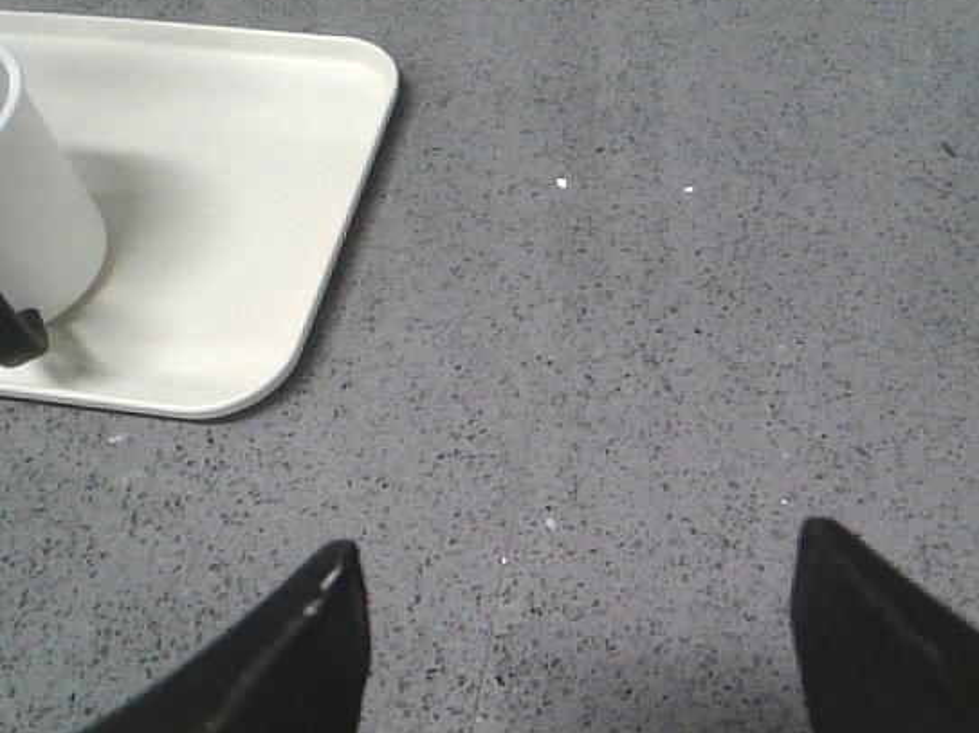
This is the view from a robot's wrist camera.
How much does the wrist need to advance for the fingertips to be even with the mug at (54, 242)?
24.5 centimetres.
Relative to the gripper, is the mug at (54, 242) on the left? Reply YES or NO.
YES.
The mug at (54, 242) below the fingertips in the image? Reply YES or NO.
NO.
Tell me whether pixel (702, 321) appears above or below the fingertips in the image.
Above.
